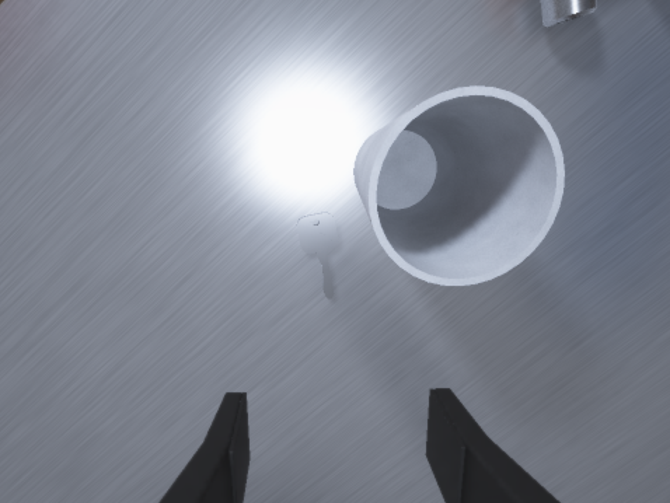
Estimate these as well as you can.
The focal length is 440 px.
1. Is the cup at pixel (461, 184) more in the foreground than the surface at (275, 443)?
yes
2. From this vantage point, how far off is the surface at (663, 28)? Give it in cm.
about 27.0 centimetres
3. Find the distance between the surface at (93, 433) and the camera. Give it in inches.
about 11.5 inches
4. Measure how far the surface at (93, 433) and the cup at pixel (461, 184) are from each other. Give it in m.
about 0.291 metres
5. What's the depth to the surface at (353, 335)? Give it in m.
about 0.296 metres
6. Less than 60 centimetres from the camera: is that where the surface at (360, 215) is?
yes
